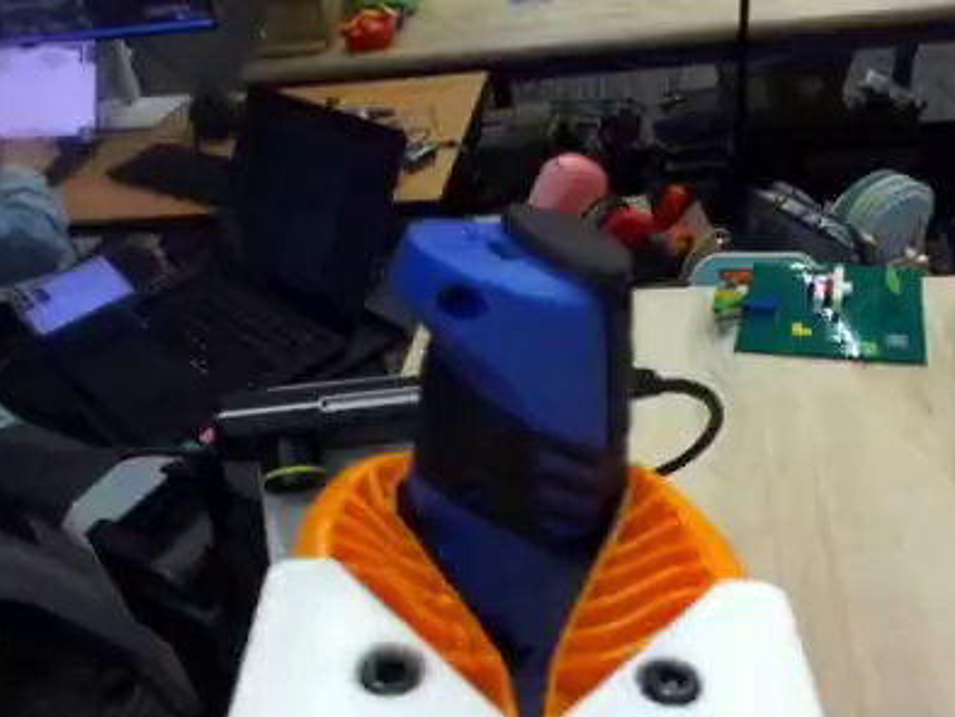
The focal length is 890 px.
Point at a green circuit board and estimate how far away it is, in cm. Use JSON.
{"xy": [827, 312], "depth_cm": 86.0}
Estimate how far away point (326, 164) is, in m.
0.943
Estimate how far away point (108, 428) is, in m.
0.866
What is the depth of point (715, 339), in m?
0.827
